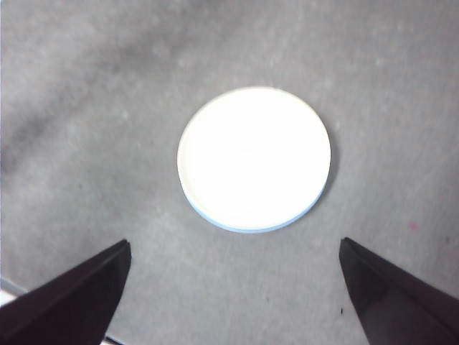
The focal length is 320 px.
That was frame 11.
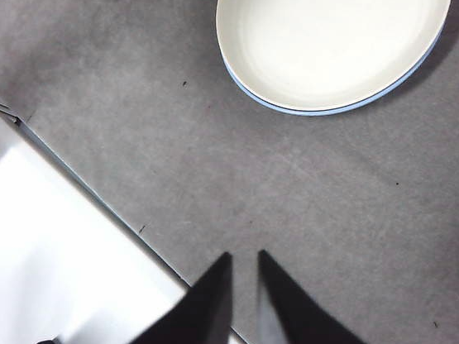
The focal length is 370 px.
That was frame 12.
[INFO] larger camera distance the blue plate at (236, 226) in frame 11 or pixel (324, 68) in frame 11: pixel (324, 68) in frame 11
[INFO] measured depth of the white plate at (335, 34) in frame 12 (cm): 33.9
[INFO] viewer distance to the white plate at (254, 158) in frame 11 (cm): 46.3
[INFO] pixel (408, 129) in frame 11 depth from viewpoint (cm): 45.0
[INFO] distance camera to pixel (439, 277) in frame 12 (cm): 27.1
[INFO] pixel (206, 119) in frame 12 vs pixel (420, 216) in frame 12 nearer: pixel (420, 216) in frame 12
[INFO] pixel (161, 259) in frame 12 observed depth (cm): 36.3
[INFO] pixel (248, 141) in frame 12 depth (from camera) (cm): 35.6
